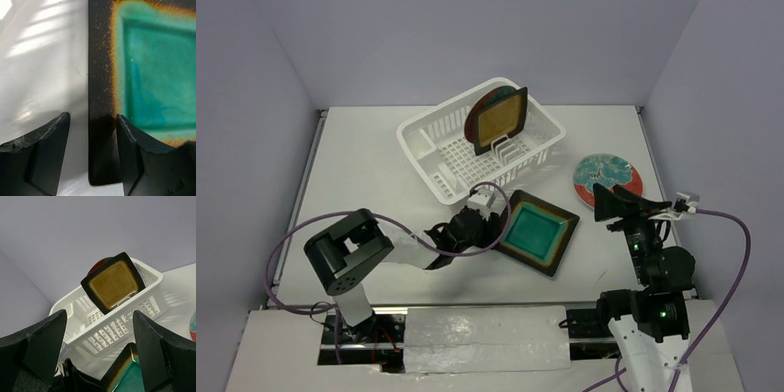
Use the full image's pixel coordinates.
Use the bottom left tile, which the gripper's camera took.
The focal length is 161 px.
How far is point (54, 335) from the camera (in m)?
0.11
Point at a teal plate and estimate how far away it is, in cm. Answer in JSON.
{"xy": [130, 373], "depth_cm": 43.6}
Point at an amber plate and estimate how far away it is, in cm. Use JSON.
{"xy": [113, 285], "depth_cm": 59.5}
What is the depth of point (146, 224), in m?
0.60
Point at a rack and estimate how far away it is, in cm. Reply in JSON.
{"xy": [114, 327], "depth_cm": 50.2}
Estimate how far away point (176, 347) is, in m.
0.06
